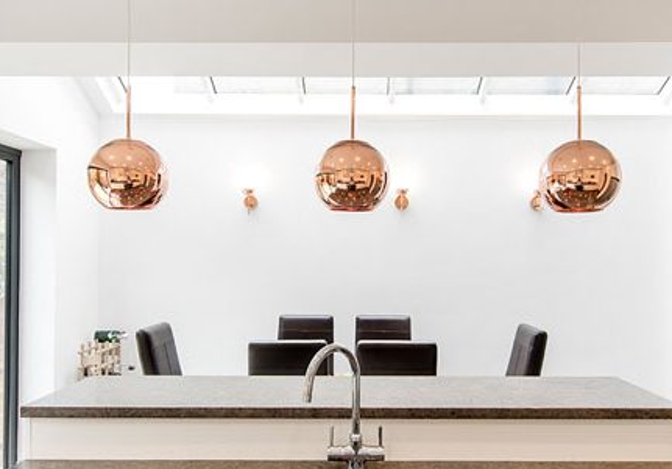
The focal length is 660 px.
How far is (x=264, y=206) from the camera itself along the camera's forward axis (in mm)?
5429

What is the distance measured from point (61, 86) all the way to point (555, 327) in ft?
13.5

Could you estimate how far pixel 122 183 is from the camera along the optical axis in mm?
2165

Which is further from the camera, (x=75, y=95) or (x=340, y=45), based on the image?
(x=75, y=95)

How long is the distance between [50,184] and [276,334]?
198 cm

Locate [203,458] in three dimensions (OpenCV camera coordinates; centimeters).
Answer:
(-38, 65, 189)

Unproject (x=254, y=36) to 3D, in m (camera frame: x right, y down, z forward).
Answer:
(-0.32, -0.78, 2.65)

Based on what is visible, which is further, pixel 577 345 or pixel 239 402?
pixel 577 345

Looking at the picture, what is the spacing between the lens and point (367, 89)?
534 centimetres

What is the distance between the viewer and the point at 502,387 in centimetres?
220

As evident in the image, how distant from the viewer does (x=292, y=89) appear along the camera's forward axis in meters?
5.35

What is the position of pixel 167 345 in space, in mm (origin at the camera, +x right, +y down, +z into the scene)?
(-974, 648, 3850)

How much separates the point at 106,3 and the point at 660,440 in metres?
2.50

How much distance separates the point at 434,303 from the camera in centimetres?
533

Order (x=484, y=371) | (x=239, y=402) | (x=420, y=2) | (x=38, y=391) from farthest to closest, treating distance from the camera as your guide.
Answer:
(x=484, y=371) > (x=38, y=391) > (x=420, y=2) > (x=239, y=402)

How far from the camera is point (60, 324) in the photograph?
4.46m

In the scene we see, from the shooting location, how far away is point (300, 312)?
538 centimetres

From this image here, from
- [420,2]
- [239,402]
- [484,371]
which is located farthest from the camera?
[484,371]

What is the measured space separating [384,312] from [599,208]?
3.22 m

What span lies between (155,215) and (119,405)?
3.70 metres

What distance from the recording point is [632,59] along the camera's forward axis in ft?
9.10

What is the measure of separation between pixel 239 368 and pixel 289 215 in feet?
4.30

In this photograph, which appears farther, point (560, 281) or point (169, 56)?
point (560, 281)
